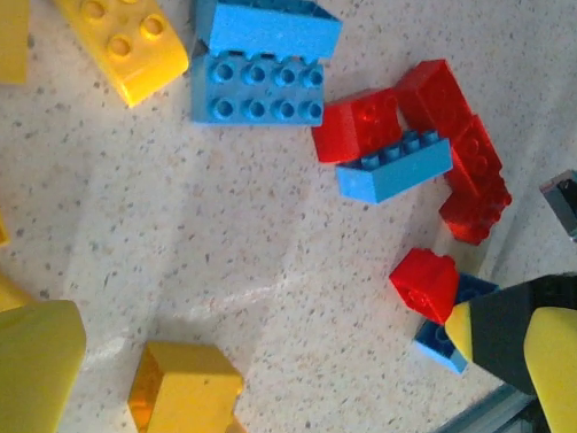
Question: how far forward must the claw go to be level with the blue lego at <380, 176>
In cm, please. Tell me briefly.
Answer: Roughly 14.4 centimeters.

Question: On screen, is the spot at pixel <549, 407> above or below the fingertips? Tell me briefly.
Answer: The spot at pixel <549, 407> appears below the fingertips in the 2D image.

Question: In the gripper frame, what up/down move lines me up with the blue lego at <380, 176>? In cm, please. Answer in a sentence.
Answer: Move the gripper 4.2 centimeters down.

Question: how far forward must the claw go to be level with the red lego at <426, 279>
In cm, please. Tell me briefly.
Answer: Roughly 14.8 centimeters.

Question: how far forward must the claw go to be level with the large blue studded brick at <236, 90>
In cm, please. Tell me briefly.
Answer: Roughly 13.2 centimeters.

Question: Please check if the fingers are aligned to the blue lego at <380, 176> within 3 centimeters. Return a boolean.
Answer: False

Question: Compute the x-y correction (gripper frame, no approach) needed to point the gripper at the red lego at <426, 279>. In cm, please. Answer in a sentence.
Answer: Shift 7.6 centimeters right and 11.6 centimeters down.

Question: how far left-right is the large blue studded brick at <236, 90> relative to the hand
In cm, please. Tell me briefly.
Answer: 3.1 centimeters left, roughly.

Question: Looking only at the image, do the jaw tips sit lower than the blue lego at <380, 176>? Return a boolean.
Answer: True.

